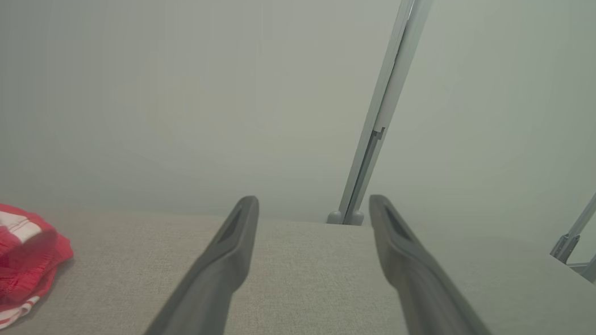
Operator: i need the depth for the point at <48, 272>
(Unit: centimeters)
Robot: 27.2 cm, roughly.
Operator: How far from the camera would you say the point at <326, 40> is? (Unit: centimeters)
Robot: It's 62.1 cm away.
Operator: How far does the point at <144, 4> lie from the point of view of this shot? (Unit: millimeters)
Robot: Somewhere near 538 mm.
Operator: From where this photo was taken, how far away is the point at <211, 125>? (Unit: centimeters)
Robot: Maybe 64.5 cm.
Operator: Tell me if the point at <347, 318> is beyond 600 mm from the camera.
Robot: nope
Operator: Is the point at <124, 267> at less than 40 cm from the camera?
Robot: yep
